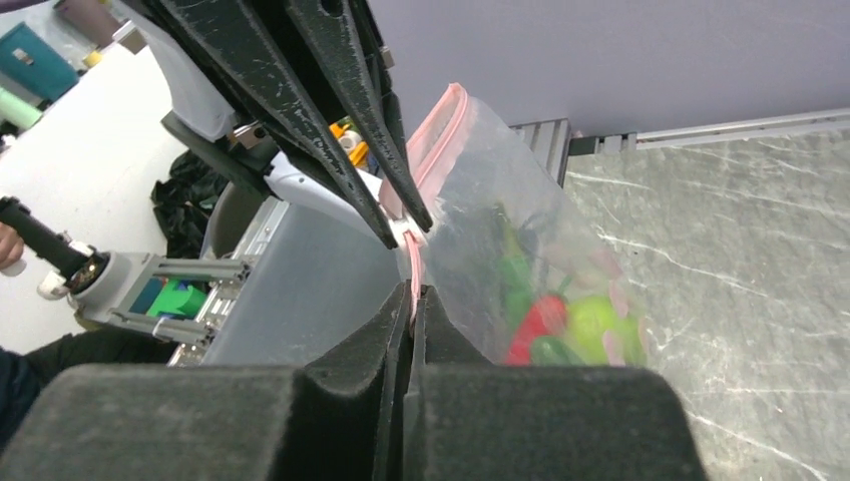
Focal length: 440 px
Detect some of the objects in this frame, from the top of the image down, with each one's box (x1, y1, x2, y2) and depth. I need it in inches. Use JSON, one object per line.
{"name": "teal bin", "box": [0, 22, 79, 101], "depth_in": 77.0}
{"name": "black plastic bag", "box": [151, 151, 228, 259], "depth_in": 91.2}

